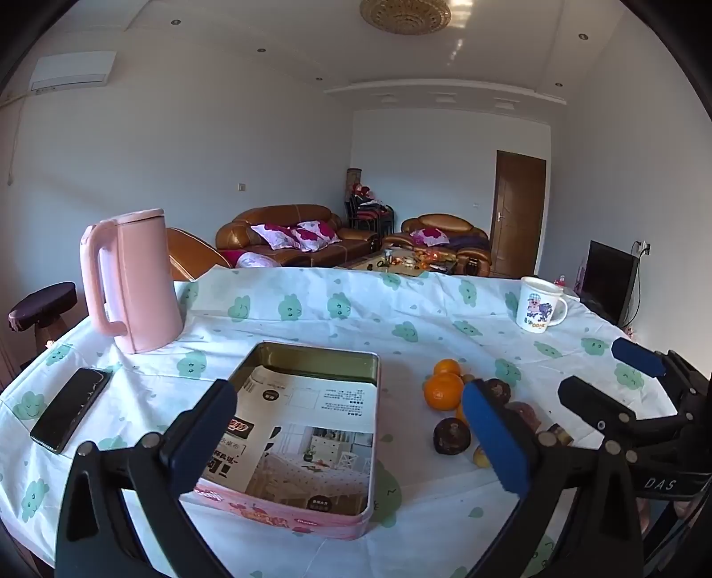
Compute the depth of the spot at pixel (406, 402) in camera coordinates. Report lengths in feet. Round it. Format: JSON -> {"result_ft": 1}
Between the spot at pixel (329, 147) and the spot at pixel (264, 503), which is at greater depth? Format: JSON -> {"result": "spot at pixel (329, 147)"}
Any idea how far the spot at pixel (329, 147) is from the spot at pixel (348, 238) in feet? Round it. Format: JSON -> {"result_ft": 6}
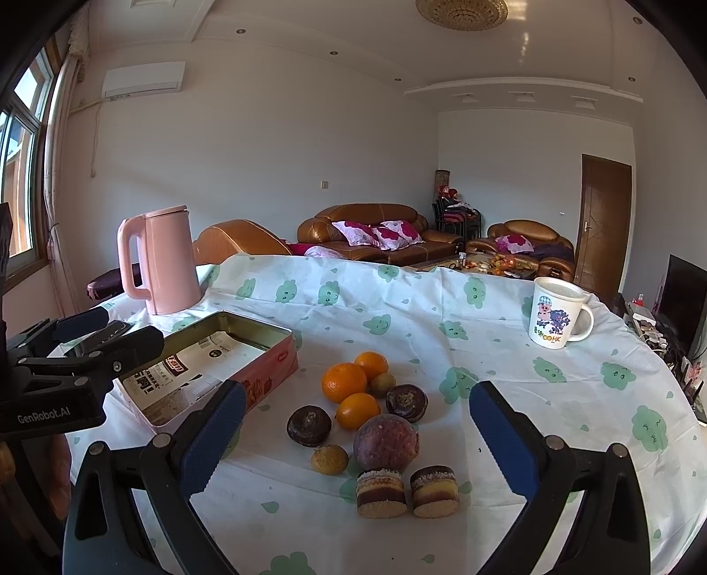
Compute the depth of the spot at pixel (225, 361) in camera coordinates. Report lengths in feet. Round it. Format: JSON -> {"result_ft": 1}
Between the spot at pixel (493, 515) and the spot at pixel (559, 374), which is at greater depth? Format: JSON -> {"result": "spot at pixel (559, 374)"}
Any idea how far the spot at pixel (493, 515) is from the spot at pixel (306, 171) in feet? Round it. Format: JSON -> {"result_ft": 10}
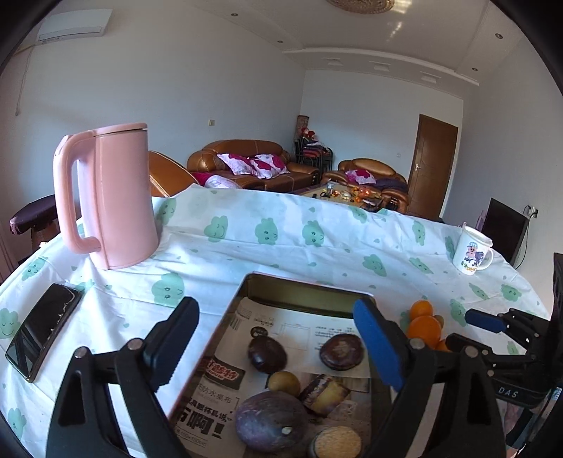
Compute the depth of the spot at pixel (275, 134) in camera coordinates. Report lengths in feet. Round it. Format: JSON -> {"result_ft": 13}
Between the spot at pixel (402, 84) and the spot at pixel (180, 154), which is at greater depth? Format: JSON -> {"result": "spot at pixel (402, 84)"}
Any idea how far the spot at pixel (275, 134) is from the spot at pixel (221, 133) in feet? Round it. Format: JSON -> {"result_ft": 5}
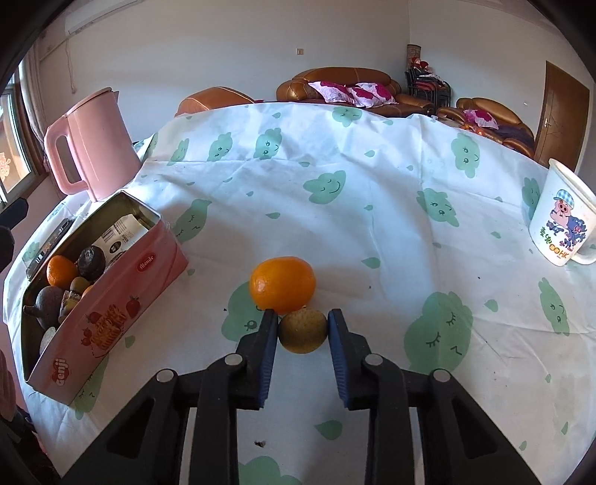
Compute the depth of the spot at pixel (327, 163) in camera coordinates. Report lengths in feet. Round it. Format: JSON -> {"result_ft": 1}
Between the spot at pixel (339, 299) and the spot at pixel (292, 207), which is at greater depth? Format: JSON -> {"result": "spot at pixel (292, 207)"}
Any idea how far the spot at pixel (350, 99) is from the spot at pixel (472, 305) in feet? Round it. Format: JSON -> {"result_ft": 8}
